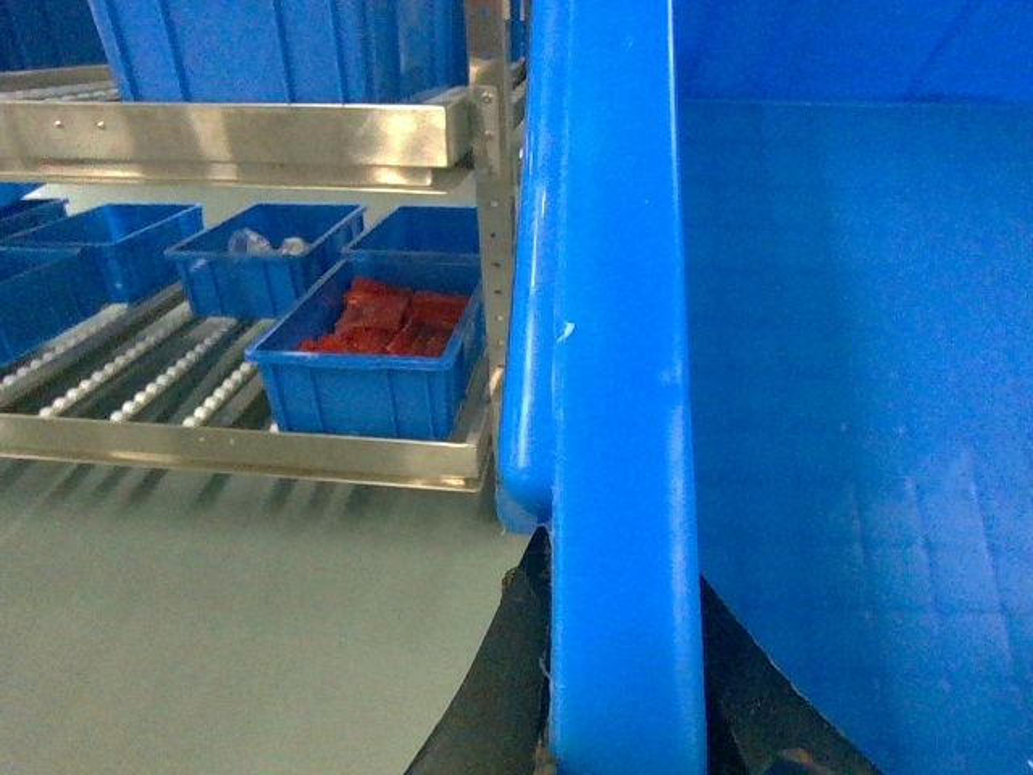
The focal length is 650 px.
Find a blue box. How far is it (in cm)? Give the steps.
Location: (234, 286)
Edge pixels: (190, 300), (363, 211)
Size in the image = √((363 - 190)² + (300 - 211)²) = 195 px
Actual size ≈ 53.5 cm
Depth = focal length · actual size / size in the image = 650 · 53.5 / 195 = 178.3 cm
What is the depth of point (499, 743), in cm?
6.3
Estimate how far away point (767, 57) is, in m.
0.270
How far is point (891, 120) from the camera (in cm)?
28.4
